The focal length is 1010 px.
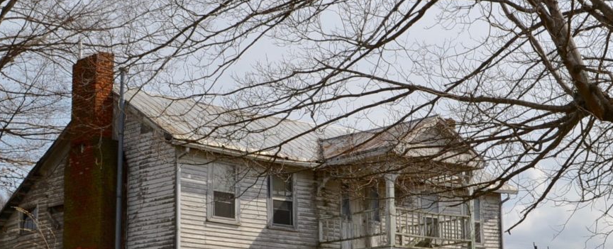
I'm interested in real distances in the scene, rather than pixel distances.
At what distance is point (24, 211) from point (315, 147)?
67.9 feet

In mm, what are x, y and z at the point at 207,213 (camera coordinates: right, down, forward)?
(-2105, 1908, 21545)

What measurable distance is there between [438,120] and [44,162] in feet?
55.8

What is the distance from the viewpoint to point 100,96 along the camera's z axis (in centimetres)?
2227

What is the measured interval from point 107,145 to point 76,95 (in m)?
1.61

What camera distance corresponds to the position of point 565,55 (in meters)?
7.02

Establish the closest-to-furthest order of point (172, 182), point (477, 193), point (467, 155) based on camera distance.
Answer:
point (477, 193) < point (467, 155) < point (172, 182)

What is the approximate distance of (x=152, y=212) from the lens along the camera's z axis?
21.4 m

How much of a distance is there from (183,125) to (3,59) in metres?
4.39

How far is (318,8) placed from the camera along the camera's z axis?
27.5 ft

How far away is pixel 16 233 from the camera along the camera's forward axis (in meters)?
25.2

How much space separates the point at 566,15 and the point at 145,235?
1489cm

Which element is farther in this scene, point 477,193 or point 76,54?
point 76,54

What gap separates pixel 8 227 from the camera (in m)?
25.6

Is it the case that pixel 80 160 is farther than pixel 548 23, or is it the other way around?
pixel 80 160

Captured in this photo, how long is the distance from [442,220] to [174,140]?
49.3 feet

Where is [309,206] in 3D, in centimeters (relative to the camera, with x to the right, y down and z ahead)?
(8, 192, 2365)

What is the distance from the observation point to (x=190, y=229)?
2113 centimetres

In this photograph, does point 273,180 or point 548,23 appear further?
point 273,180

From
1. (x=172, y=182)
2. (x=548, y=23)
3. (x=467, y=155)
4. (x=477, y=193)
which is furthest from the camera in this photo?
(x=172, y=182)

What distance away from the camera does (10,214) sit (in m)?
25.8

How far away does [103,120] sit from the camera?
22.3 meters

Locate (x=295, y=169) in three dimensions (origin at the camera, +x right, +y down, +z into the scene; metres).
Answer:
(-0.11, 0.46, 10.47)
